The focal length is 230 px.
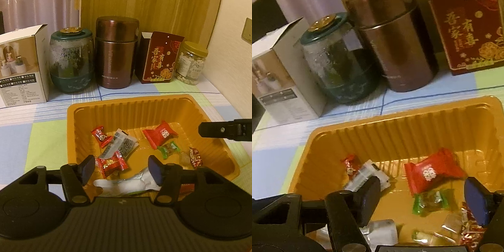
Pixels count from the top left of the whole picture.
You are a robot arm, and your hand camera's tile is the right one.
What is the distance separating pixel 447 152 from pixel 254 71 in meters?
0.387

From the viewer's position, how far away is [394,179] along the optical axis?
305mm

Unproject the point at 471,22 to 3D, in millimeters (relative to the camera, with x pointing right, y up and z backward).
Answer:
(137, 159, -312)

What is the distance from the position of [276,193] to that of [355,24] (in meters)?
0.327

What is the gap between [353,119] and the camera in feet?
1.434

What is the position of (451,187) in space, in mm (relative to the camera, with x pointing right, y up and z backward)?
(85, -73, -261)

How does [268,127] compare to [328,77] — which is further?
[268,127]

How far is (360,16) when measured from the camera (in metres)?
0.344

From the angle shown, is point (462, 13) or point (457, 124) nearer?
point (457, 124)

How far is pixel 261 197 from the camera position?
0.400 m

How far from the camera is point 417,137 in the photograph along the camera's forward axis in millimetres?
295

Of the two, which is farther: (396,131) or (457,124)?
(396,131)

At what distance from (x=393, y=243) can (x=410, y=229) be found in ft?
0.085

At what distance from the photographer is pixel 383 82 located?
475 millimetres

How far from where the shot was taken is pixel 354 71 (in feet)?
1.366

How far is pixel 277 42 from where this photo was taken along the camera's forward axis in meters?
0.381

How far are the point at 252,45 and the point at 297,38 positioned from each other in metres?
0.127
